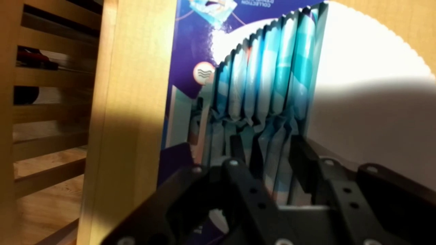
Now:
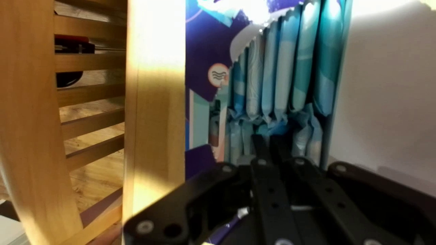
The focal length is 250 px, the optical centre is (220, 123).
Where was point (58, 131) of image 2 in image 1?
[9, 151]
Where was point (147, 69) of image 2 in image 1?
[118, 86]
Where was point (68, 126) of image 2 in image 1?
[20, 146]
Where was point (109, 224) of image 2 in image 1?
out of view
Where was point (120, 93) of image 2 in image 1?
[83, 114]
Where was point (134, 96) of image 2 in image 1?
[101, 115]
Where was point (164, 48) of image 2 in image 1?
[137, 66]
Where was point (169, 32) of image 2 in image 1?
[143, 51]
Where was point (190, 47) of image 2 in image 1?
[178, 50]
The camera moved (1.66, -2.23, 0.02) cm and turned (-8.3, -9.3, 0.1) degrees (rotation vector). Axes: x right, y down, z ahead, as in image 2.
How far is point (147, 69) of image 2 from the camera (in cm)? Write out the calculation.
In image 1: (118, 86)
Lens distortion: small
Without the rotation = (118, 86) rotated by (8.3, 9.3, -0.1) degrees = (160, 51)
Shift in y = 51 - 69 = -18 px
Pixels from centre = 51 - 123 = -72 px
Depth = (focal length * move down - pixels from centre * move ahead) / shift = (250 * (-2.23) - (-72) * 0.02) / (-18) = (-557.5 - (-1.44)) / (-18) = -556.06 / (-18) = 30.9 cm
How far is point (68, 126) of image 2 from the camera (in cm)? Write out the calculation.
In image 1: (20, 146)
Lens distortion: small
Without the rotation = (20, 146) rotated by (8.3, 9.3, -0.1) degrees = (80, 109)
Shift in y = 109 - 126 = -17 px
Pixels from centre = 109 - 123 = -14 px
Depth = (focal length * move down - pixels from centre * move ahead) / shift = (250 * (-2.23) - (-14) * 0.02) / (-17) = (-557.5 - (-0.28)) / (-17) = -557.22 / (-17) = 32.8 cm
